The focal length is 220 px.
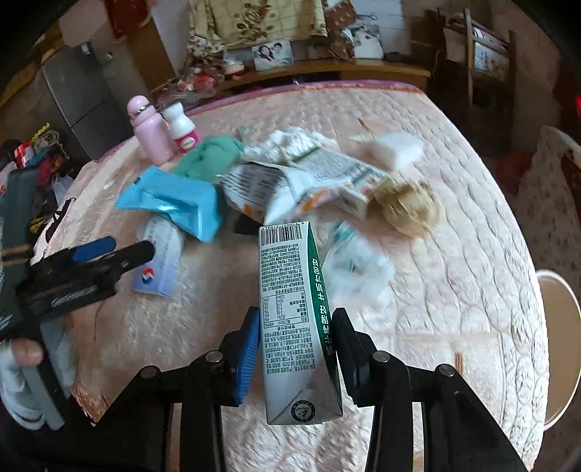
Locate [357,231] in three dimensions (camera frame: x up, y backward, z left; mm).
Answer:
(25, -199, -60)

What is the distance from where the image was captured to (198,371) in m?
0.065

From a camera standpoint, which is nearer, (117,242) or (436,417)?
(436,417)

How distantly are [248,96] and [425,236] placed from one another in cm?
64.2

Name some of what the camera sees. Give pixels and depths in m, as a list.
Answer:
- blue wrapper (174,207): 0.206 m
- upright milk carton (294,320): 0.093 m

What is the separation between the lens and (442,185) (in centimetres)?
21.1

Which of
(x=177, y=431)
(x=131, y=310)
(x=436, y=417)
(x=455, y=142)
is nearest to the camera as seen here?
(x=436, y=417)

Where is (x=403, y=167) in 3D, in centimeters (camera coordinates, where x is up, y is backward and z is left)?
(11.1, -23.4, -13.6)

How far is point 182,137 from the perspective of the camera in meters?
0.336

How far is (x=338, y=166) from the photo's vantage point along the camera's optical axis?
21.3 cm

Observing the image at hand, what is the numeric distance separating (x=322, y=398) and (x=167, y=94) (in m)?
1.758

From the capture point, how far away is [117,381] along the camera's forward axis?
15.5cm

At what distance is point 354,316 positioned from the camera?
158mm

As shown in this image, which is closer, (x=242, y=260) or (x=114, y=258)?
(x=114, y=258)

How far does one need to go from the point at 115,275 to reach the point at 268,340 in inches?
4.61

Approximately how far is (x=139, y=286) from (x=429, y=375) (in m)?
0.246

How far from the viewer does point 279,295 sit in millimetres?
100

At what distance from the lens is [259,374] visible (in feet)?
0.479
